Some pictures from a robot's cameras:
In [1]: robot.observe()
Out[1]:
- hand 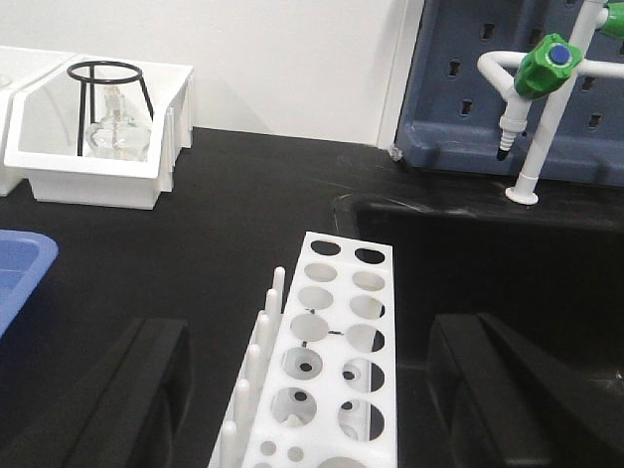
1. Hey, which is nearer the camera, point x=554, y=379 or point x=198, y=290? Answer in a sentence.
Pretty sure it's point x=554, y=379.
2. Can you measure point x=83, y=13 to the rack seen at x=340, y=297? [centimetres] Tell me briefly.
Roughly 62.3 centimeters.
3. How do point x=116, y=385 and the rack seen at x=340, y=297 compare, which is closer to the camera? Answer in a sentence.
It looks like point x=116, y=385 is nearer.
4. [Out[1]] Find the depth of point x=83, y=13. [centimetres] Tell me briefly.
70.0 centimeters or so.
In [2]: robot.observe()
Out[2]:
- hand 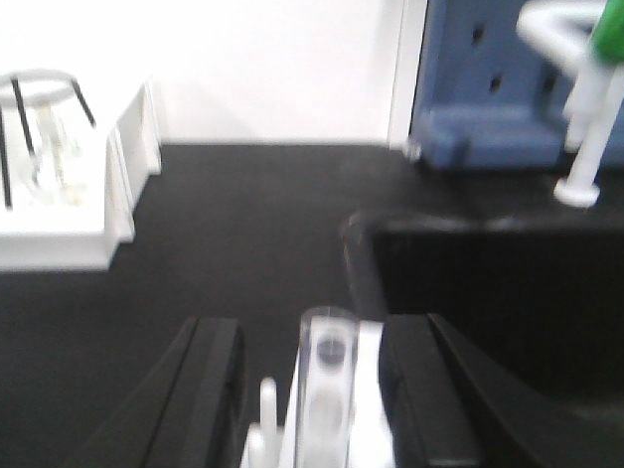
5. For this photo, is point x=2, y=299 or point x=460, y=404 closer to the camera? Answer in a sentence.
Point x=460, y=404 is in front.
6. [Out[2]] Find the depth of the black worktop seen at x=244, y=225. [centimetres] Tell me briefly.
About 50.2 centimeters from the camera.
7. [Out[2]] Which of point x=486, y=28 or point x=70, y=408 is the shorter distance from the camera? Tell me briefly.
Point x=70, y=408, it seems.
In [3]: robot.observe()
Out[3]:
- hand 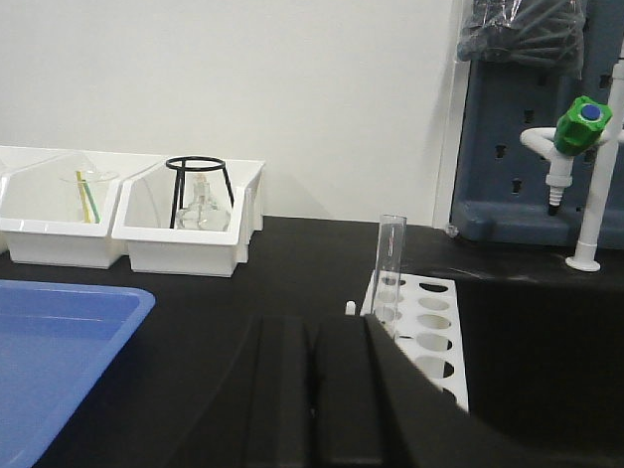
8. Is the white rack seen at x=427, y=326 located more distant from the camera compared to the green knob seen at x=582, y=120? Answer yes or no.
no
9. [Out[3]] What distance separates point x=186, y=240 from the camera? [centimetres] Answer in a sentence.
That's 59.1 centimeters.
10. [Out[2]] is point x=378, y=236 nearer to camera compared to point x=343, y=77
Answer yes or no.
yes
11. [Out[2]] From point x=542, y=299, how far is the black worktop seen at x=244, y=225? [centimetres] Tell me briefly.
Roughly 33.9 centimeters in a straight line.
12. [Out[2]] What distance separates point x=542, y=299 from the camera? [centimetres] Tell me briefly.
About 55.2 centimeters.
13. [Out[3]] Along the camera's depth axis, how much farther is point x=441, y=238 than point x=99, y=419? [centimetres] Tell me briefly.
Something like 42.0 centimeters.
